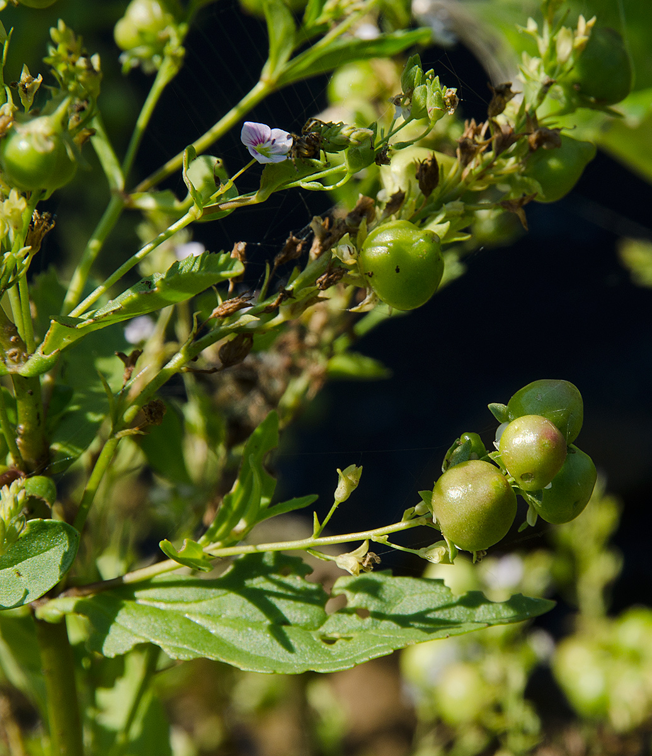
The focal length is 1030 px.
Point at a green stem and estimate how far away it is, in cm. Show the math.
Pixel: (248, 548)
Opposite edges: (63, 593), (429, 518)
Size in the image = sqrt((429 - 63)^2 + (593 - 518)^2) = 374 px
Real size ≈ 3.8 cm
Depth = focal length * real size / size in the image = 1030 * 3.8 / 374 = 10.5 cm
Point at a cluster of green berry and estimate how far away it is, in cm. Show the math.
Pixel: (516, 469)
Opposite edges: (444, 537), (581, 407)
Size in the image = sqrt((581 - 444)^2 + (537 - 407)^2) = 189 px
Real size ≈ 1.7 cm
Depth = focal length * real size / size in the image = 1030 * 1.7 / 189 = 9.3 cm
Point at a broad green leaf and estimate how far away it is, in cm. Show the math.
Pixel: (282, 617)
Opposite edges: (40, 617), (550, 605)
Size in the image = sqrt((550 - 40)^2 + (617 - 605)^2) = 510 px
Real size ≈ 5.4 cm
Depth = focal length * real size / size in the image = 1030 * 5.4 / 510 = 10.9 cm
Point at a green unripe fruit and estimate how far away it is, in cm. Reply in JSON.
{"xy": [474, 505], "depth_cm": 9.0}
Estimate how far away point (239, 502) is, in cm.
11.4
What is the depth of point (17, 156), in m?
0.09
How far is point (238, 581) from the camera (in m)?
0.11
